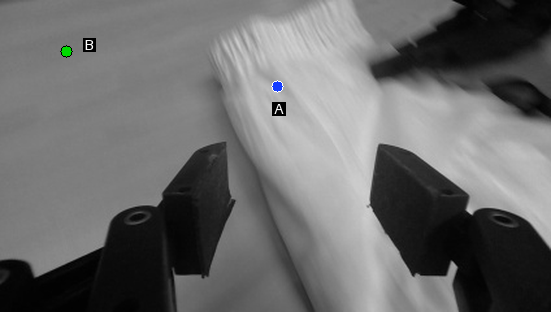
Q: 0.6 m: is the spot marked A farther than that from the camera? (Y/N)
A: N.
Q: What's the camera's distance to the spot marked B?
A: 0.273 m or so.
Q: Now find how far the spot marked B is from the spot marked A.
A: Approximately 0.208 m.
